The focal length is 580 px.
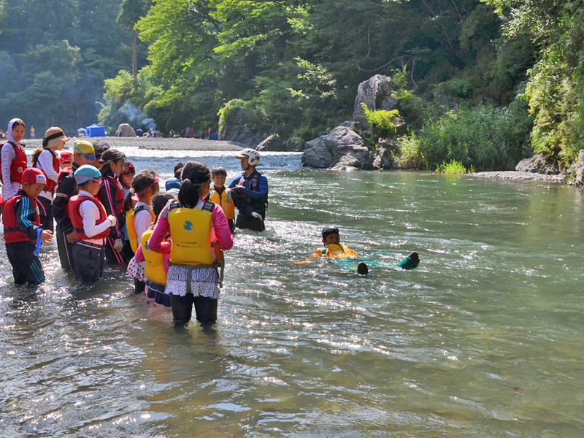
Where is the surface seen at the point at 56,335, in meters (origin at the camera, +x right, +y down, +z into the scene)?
(-2.01, 0.99, 5.03)

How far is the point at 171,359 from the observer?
4483 millimetres

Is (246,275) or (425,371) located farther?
(246,275)

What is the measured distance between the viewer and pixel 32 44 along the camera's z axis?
7375 cm

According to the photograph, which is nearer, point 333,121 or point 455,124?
point 455,124

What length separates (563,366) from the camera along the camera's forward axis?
14.1 feet

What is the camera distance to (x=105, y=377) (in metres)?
4.16

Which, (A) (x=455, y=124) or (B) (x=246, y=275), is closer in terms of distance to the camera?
(B) (x=246, y=275)

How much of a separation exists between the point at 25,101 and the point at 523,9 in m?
61.6

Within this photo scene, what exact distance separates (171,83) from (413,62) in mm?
26451

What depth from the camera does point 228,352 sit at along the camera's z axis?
15.2 ft

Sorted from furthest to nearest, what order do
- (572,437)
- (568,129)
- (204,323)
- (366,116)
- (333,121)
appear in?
(333,121), (366,116), (568,129), (204,323), (572,437)

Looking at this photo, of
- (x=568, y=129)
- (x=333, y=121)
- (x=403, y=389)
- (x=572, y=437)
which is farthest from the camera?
(x=333, y=121)

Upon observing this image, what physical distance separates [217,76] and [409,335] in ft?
158

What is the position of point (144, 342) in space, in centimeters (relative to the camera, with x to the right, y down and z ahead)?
(-122, 102, 484)

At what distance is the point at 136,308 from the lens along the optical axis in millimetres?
5768

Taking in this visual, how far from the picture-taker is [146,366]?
4.36m

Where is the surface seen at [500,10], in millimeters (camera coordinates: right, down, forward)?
(8063, -8062, 22430)

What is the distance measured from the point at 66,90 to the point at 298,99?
149 ft

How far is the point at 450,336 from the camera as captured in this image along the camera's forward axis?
4.96 metres

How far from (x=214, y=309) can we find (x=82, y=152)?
2600mm

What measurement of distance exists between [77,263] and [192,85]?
46.9 meters

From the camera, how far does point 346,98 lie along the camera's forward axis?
117 ft
